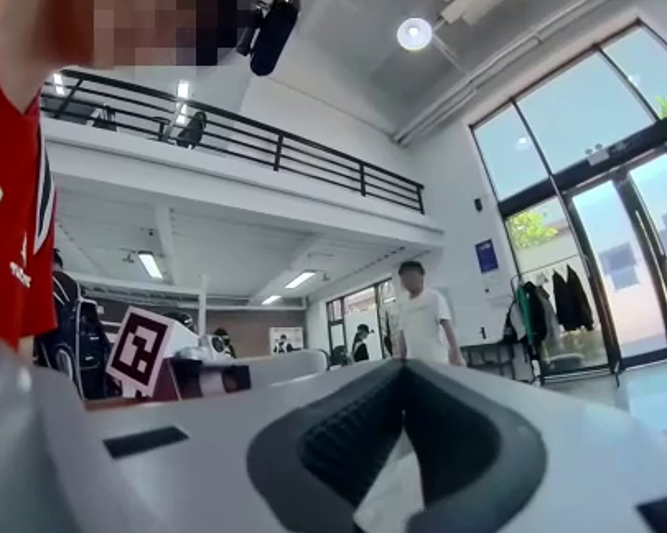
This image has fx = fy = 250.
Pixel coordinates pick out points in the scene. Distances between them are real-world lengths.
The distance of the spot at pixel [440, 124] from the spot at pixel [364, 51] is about 187 cm.
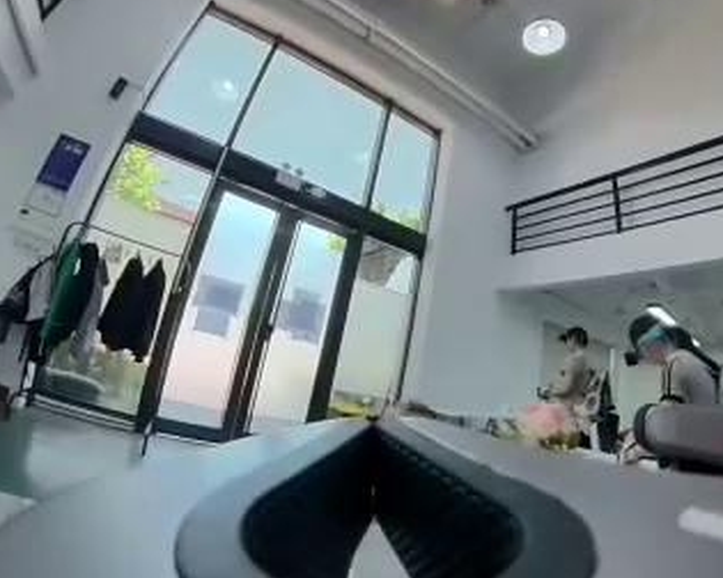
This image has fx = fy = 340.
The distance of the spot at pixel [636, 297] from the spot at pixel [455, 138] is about 319 cm.
